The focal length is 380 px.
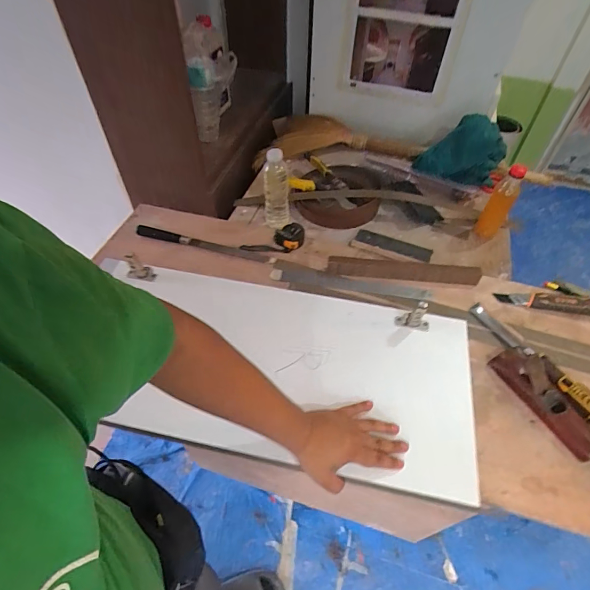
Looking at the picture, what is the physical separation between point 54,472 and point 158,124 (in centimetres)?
94.4

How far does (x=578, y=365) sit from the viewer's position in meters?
0.71

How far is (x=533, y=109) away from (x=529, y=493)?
221.5cm

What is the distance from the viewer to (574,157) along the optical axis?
7.185ft

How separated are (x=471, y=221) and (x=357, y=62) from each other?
55.5 cm

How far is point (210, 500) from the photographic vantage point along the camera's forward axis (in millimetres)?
1227

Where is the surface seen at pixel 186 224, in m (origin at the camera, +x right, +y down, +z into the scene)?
(-0.258, -0.168, 0.911)

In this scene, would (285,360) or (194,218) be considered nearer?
(285,360)

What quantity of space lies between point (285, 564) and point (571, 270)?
1.83 meters

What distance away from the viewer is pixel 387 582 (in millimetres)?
1088

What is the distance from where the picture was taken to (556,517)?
1.755ft

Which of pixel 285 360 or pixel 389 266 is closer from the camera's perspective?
pixel 285 360

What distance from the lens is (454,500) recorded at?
53.1cm

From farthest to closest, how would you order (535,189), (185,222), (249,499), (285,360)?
(535,189)
(249,499)
(185,222)
(285,360)

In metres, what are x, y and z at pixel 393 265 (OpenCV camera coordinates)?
(0.208, -0.061, 0.803)

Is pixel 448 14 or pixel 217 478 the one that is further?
pixel 217 478

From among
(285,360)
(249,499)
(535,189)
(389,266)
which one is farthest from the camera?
(535,189)

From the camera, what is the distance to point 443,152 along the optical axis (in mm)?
1023

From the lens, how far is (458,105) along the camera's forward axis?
3.723 ft

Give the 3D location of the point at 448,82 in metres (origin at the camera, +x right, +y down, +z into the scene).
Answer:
(0.435, -0.599, 1.081)

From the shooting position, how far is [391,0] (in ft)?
3.31

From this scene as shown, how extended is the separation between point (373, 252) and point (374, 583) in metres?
0.94

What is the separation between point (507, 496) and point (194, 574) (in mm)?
443
